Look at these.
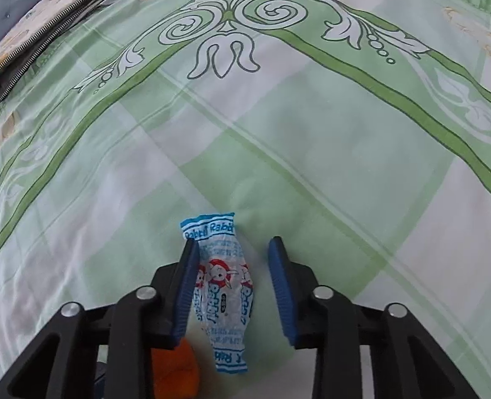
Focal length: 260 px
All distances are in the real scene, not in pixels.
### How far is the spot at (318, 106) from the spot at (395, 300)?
Roughly 0.122 m.

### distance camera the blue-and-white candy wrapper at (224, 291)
About 0.110 m.

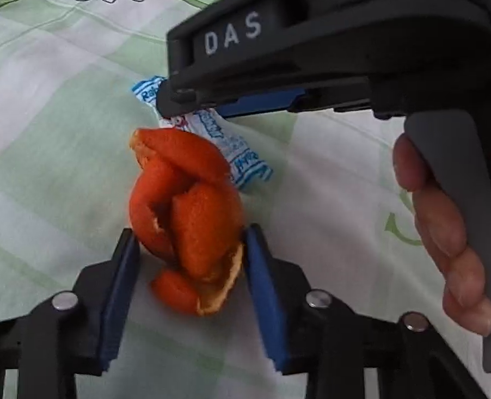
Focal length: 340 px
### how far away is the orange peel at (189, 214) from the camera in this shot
It's roughly 0.112 m from the lens.

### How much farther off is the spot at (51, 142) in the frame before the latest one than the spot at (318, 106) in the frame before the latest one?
Roughly 0.051 m farther from the camera.

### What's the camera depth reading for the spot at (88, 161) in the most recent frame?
0.133 m.

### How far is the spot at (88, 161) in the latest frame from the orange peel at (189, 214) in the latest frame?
Straight line: 0.057 m.

